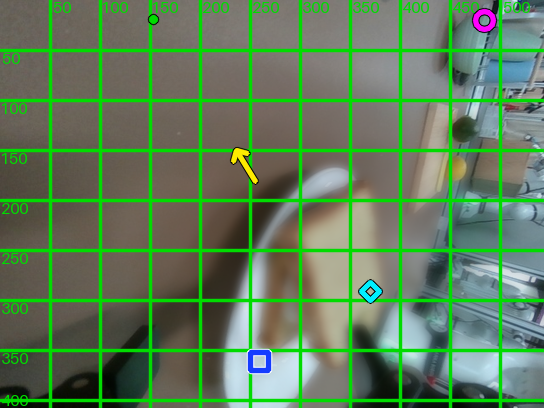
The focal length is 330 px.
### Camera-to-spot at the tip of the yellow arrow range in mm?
Close to 210 millimeters.

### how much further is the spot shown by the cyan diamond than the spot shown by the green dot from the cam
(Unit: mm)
161 millimeters farther.

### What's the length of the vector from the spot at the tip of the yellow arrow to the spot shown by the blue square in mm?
I get 184 millimeters.

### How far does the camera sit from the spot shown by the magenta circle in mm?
Around 648 millimeters.

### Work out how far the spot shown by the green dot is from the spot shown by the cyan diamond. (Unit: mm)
The distance is about 268 millimeters.

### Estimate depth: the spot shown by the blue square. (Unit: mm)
Its depth is about 282 millimeters.

